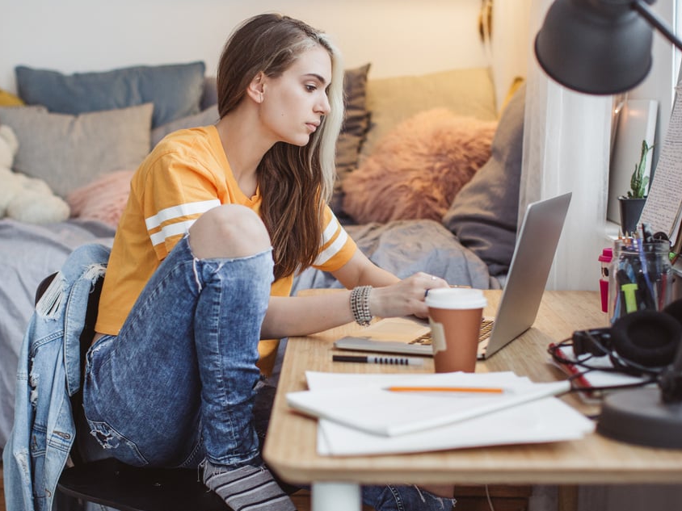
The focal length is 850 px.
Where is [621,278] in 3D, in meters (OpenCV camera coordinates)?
(0.35, 0.03, 1.07)

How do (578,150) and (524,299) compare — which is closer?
(524,299)

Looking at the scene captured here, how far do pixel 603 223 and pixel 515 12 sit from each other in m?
1.15

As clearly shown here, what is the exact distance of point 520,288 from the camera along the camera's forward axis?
1056 millimetres

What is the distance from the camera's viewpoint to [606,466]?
2.21ft

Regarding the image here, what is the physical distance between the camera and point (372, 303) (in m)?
1.14

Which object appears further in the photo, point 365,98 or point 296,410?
point 365,98

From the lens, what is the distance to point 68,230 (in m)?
2.28

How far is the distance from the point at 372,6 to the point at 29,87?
1236 millimetres

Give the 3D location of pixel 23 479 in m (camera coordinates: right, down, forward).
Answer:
(-0.45, 0.32, 1.20)

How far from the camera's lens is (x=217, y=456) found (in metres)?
1.06

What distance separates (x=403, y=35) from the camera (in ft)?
9.88

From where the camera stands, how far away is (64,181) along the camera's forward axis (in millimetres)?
2679

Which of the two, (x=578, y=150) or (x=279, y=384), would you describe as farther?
(x=578, y=150)

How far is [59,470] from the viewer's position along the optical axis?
118 centimetres

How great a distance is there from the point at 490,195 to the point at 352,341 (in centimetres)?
110

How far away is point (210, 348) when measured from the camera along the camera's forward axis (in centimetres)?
105

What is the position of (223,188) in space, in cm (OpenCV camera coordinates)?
(-19, -11, 136)

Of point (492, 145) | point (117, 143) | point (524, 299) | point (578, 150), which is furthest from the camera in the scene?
point (117, 143)

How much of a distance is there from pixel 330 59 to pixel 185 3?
1668 mm

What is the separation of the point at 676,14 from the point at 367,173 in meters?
1.17

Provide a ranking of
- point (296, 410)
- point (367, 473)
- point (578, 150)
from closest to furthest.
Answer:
point (367, 473)
point (296, 410)
point (578, 150)

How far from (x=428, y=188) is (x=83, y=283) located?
4.25 feet
